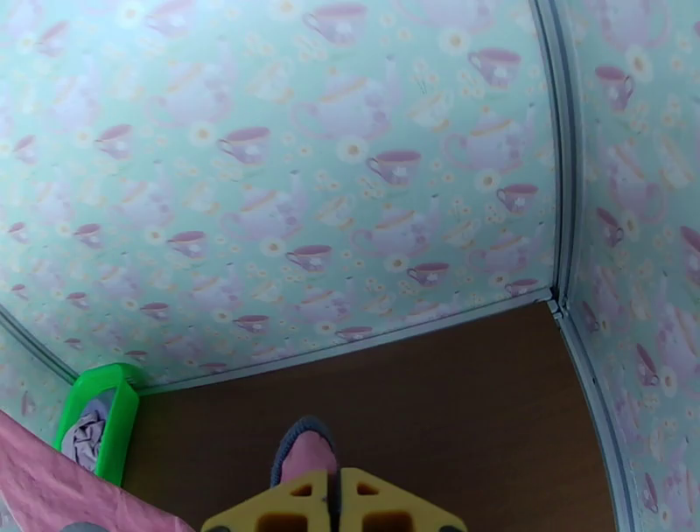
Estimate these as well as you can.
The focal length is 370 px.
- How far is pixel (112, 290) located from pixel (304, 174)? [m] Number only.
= 0.447
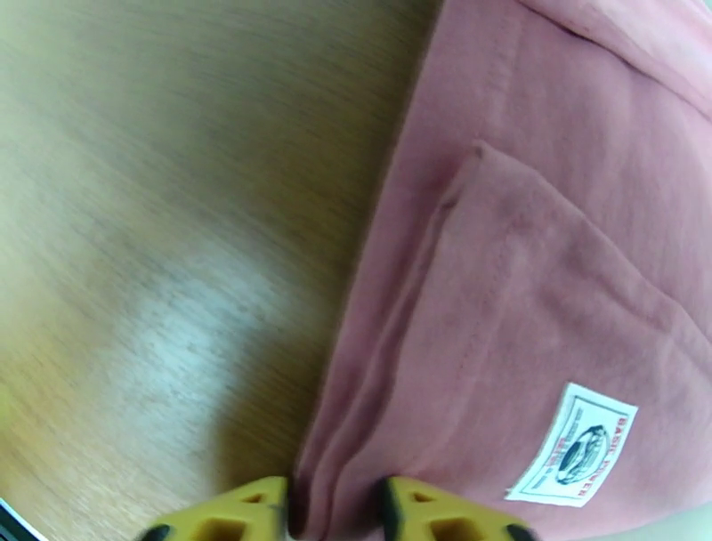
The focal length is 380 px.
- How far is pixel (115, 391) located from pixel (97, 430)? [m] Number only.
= 0.017
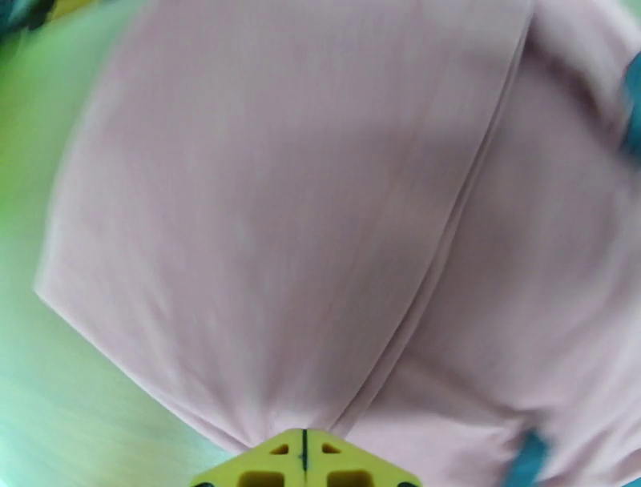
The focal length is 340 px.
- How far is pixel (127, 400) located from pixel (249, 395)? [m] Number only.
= 0.075
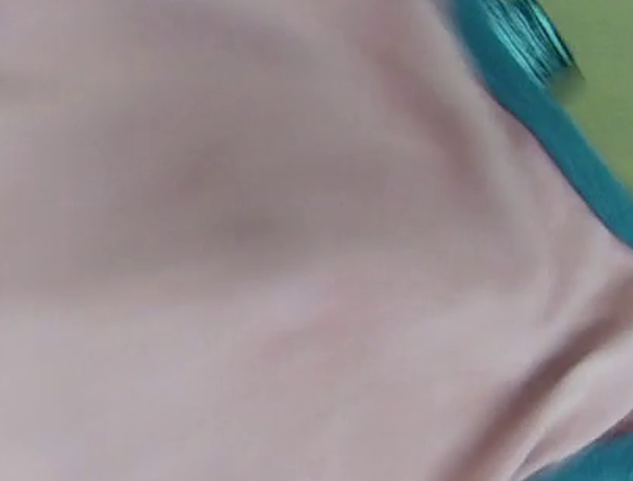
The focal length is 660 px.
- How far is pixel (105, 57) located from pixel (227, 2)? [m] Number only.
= 0.037
